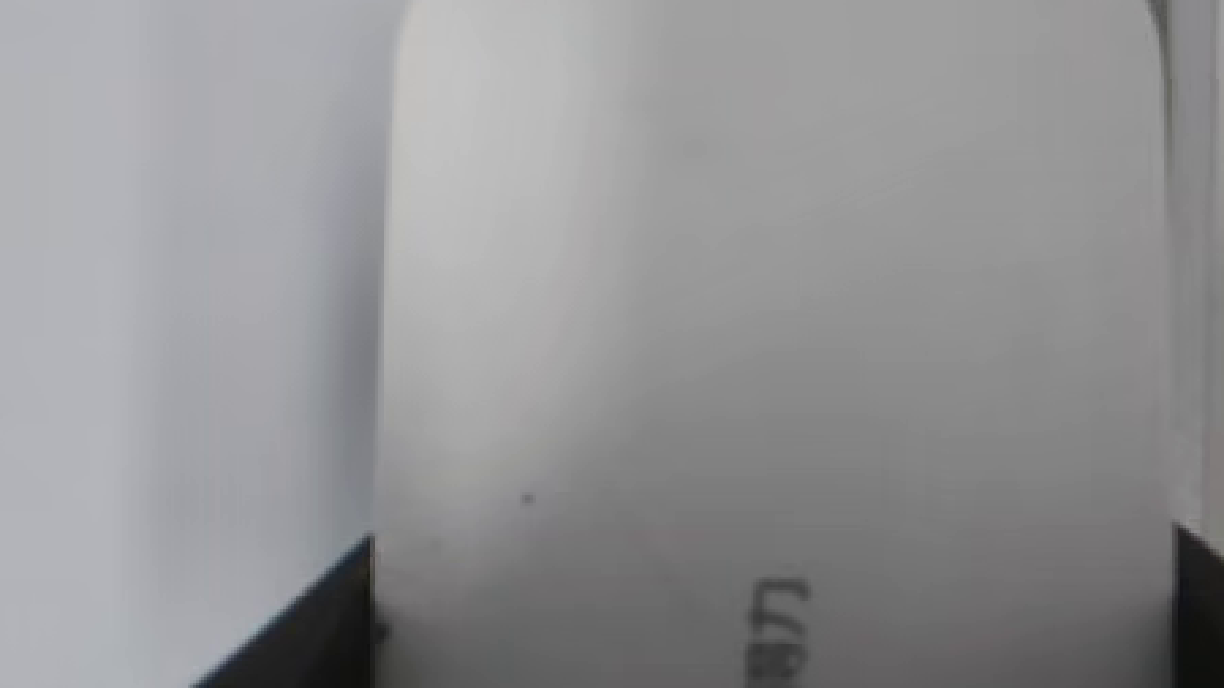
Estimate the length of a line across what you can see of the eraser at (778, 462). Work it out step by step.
Physical size ≈ 6.1 cm
Endpoints: (379, 462), (1165, 462)
Size in the image = 1165 - 379 = 786 px
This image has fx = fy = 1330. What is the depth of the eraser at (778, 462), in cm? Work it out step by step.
Distance = focal length · physical size / size in the image = 1330 · 6.1 / 786 = 10.3 cm
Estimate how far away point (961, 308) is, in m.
0.106
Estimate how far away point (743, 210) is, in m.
0.106
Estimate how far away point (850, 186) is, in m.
0.106
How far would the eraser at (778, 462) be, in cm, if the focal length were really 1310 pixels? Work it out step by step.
Distance = focal length · physical size / size in the image = 1310 · 6.1 / 786 = 10.2 cm
